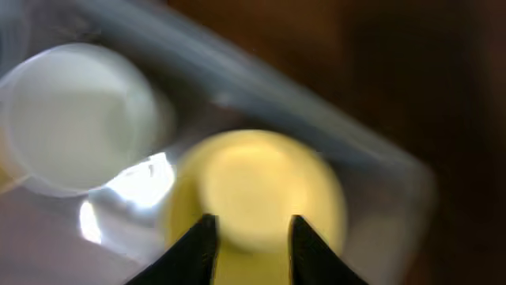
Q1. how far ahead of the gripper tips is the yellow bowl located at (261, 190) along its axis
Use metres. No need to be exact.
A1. 0.11

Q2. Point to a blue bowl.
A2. No blue bowl in view

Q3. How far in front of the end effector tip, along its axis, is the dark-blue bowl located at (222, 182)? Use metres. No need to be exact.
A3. Not in this picture

